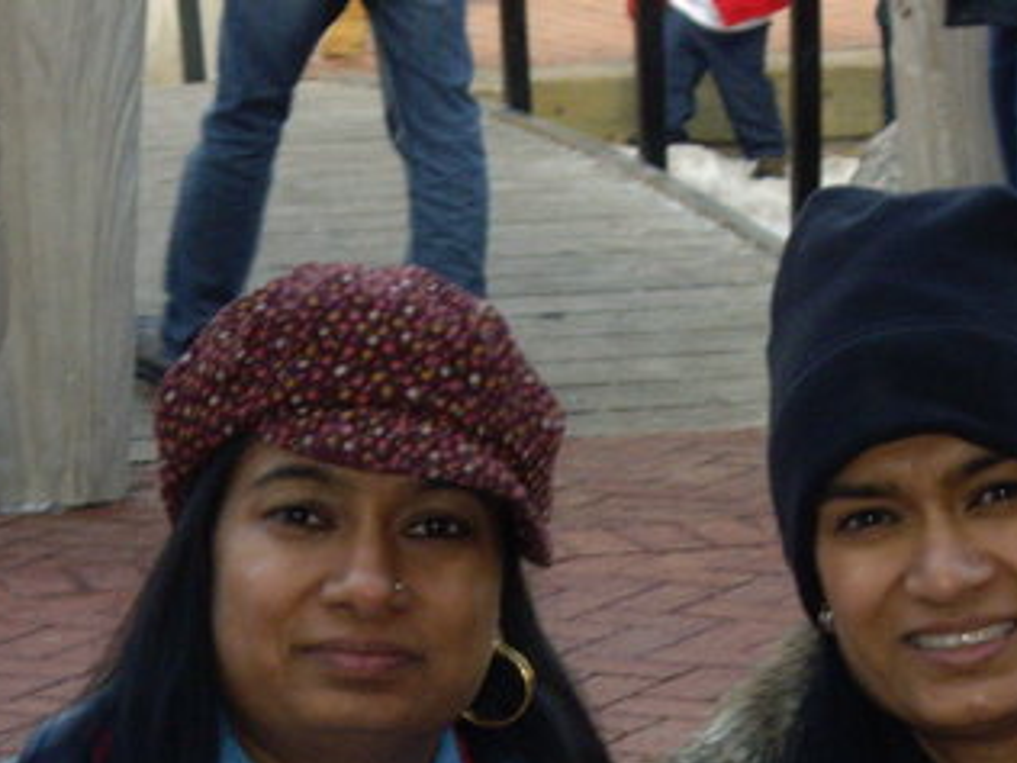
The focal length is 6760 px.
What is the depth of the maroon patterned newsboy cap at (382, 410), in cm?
304.0
